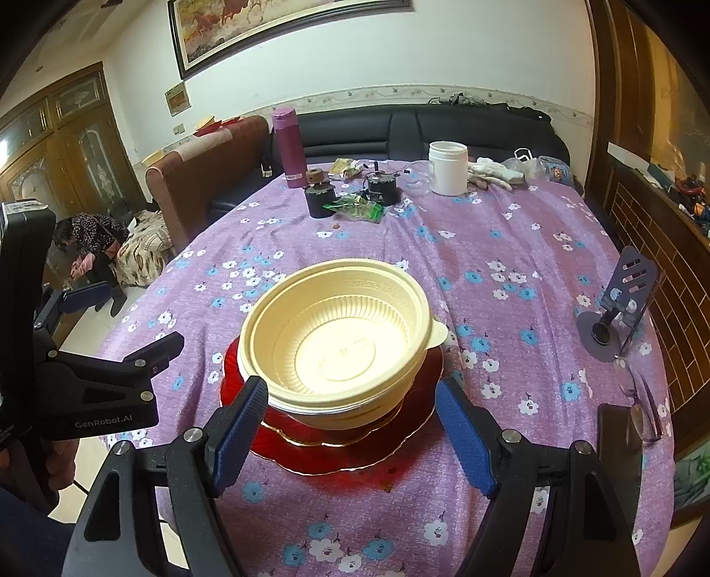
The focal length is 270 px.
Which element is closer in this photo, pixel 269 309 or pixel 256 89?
pixel 269 309

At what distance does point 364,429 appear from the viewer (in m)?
0.201

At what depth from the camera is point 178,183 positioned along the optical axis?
1133mm

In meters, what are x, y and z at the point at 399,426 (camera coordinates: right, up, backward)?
(0.038, -0.093, -0.195)

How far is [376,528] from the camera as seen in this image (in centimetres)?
15.9

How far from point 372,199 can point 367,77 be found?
1.459 meters

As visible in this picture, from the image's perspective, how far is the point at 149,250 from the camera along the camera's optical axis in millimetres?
1368

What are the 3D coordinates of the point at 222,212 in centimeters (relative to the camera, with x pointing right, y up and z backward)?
(-72.9, 52.9, -136.2)

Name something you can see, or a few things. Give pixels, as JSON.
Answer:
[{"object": "phone stand", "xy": [621, 310]}]

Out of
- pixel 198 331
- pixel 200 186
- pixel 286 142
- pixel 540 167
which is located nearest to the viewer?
pixel 198 331

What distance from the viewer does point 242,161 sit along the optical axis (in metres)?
1.522

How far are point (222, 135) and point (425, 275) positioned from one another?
5.471ft

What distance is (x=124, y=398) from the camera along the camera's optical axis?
0.324 ft

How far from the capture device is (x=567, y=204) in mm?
427

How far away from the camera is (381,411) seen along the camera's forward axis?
0.600 ft

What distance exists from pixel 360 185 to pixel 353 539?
655 millimetres

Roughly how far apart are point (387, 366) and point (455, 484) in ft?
0.383

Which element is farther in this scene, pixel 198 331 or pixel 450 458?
pixel 198 331
